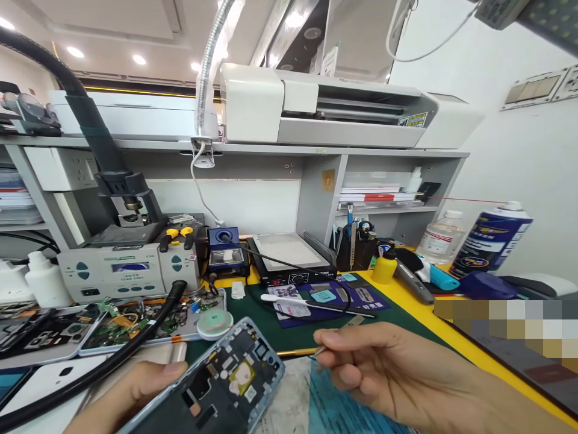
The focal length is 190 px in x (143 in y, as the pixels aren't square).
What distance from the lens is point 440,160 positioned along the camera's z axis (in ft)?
1.835

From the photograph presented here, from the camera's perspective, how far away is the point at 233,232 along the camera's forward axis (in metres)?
0.443

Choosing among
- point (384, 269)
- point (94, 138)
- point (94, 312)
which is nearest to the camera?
point (94, 138)

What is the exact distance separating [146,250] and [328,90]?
1.903 feet

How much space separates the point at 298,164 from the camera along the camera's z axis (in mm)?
555

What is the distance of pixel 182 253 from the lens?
0.973 feet

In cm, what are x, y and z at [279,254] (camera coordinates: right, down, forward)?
(-2.5, 10.9, 42.1)

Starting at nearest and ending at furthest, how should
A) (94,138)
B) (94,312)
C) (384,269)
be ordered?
(94,138) < (94,312) < (384,269)

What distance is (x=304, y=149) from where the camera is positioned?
1.203 ft

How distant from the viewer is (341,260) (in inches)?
17.94

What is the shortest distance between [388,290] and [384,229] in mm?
331

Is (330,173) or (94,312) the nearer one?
(94,312)

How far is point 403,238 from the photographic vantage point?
67.6 cm

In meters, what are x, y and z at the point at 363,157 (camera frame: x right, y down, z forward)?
(0.213, -0.232, 0.601)

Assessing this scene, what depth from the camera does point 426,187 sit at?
1.918 ft

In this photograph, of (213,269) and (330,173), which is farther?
(330,173)

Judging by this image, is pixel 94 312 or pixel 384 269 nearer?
pixel 94 312

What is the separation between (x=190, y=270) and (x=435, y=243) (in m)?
0.568

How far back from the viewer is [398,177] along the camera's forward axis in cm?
48.9

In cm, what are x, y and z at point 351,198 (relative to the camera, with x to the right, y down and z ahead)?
(13.5, -5.5, 45.5)

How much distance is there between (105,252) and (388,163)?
70.6cm

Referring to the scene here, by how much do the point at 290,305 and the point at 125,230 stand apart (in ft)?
1.083

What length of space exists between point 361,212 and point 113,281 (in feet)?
1.686
